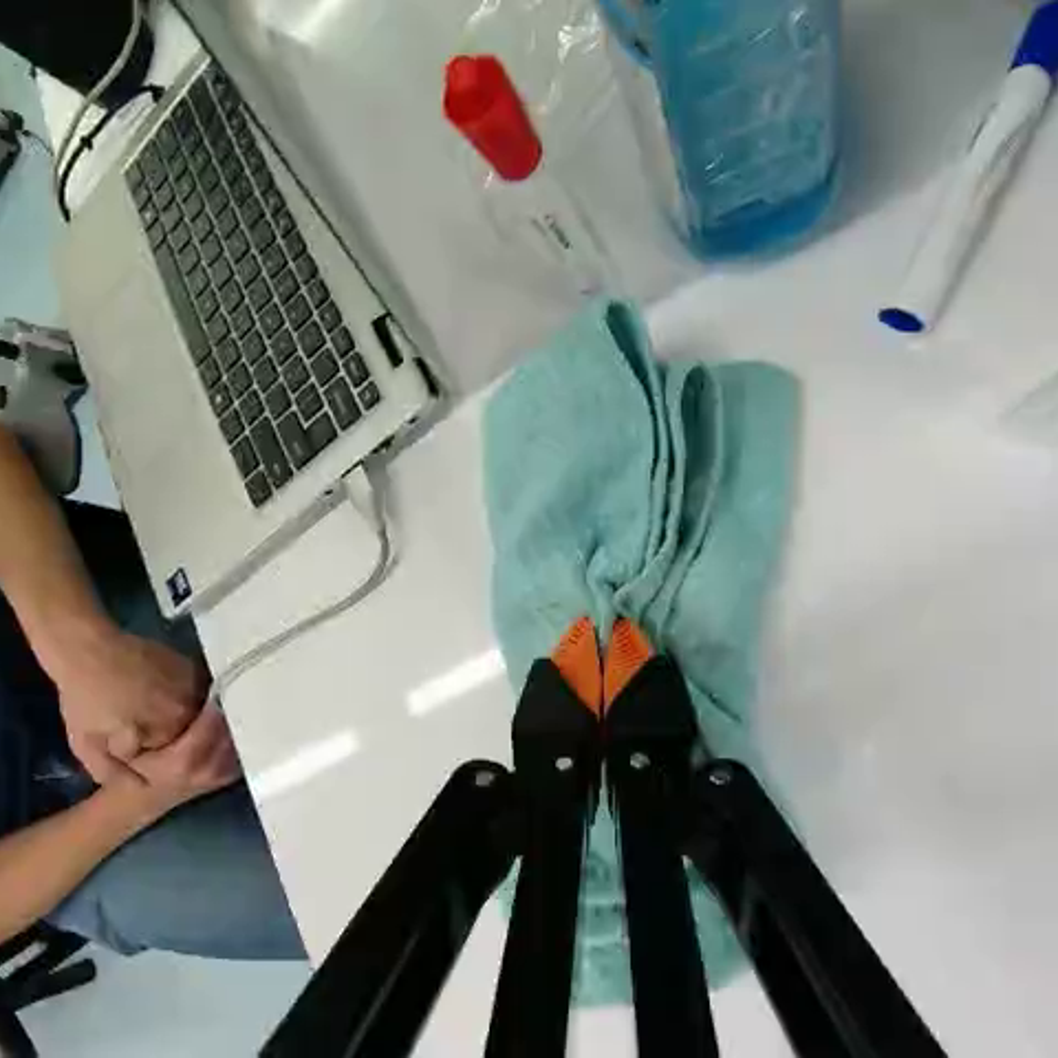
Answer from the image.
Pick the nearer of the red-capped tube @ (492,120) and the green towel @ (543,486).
the red-capped tube
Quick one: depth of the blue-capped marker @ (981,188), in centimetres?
Its depth is about 17.9 cm.
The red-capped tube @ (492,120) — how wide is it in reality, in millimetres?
About 19 mm across.
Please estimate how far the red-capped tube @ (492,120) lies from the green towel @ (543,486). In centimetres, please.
approx 10.4 cm
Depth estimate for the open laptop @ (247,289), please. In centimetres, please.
That's 30.1 cm.
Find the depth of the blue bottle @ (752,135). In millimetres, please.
I'd estimate 157 mm.
